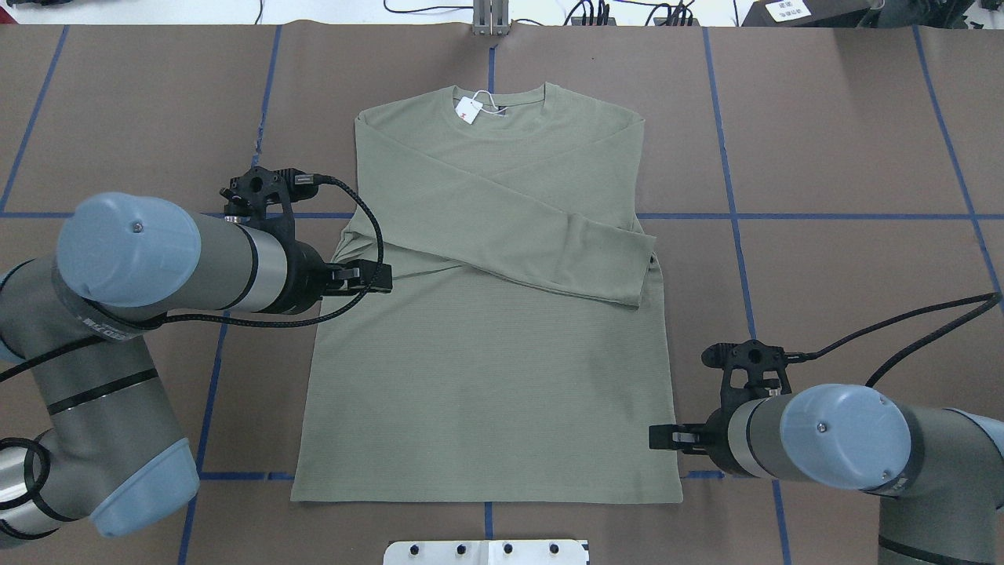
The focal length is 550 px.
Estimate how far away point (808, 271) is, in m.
0.866
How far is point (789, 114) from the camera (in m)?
0.977
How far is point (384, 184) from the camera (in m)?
0.907
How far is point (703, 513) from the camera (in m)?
0.740
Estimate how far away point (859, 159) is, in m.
0.941
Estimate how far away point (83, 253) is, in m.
0.366
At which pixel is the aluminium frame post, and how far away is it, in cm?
(490, 17), 99.1 cm
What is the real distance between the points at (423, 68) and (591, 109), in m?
0.318
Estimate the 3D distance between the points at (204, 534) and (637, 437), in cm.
59.9
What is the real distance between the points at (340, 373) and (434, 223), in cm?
27.5
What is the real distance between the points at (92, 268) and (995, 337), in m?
1.123
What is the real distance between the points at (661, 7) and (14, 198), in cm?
126.4
